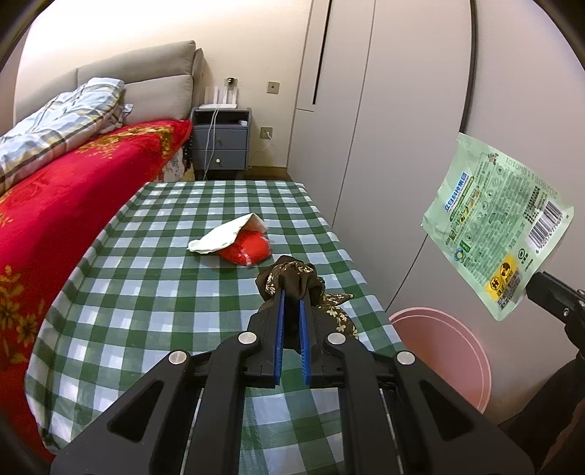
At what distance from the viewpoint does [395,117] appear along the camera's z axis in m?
0.499

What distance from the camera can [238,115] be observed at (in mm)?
1155

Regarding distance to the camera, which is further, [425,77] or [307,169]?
[307,169]

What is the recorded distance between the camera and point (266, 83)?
4.212ft

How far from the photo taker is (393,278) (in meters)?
0.557

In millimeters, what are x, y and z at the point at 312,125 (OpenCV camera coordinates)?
(107, -604, 1099)

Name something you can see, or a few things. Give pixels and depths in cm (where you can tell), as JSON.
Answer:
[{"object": "green checked table", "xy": [154, 292], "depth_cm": 26.4}, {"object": "red blanket", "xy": [55, 205]}, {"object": "grey nightstand", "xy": [221, 141], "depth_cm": 112.9}, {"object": "packet", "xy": [497, 227]}, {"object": "dark brown floral scrunchie", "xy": [293, 275], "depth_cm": 12.7}, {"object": "pink bin", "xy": [446, 351], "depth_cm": 33.1}]

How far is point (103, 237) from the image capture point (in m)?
0.318

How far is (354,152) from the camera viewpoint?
2.389 feet

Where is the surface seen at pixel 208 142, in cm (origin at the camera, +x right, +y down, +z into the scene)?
(-46.5, -53.1, 110.7)

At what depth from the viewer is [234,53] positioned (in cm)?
109.6

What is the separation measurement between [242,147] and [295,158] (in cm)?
39.4

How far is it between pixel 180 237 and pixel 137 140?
1.658 ft

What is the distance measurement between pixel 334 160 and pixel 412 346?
2.456ft

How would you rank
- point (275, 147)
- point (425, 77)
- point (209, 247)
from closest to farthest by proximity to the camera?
1. point (209, 247)
2. point (425, 77)
3. point (275, 147)

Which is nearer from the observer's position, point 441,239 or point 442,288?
point 441,239

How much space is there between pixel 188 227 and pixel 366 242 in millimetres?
523

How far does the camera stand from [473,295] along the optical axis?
1.021ft
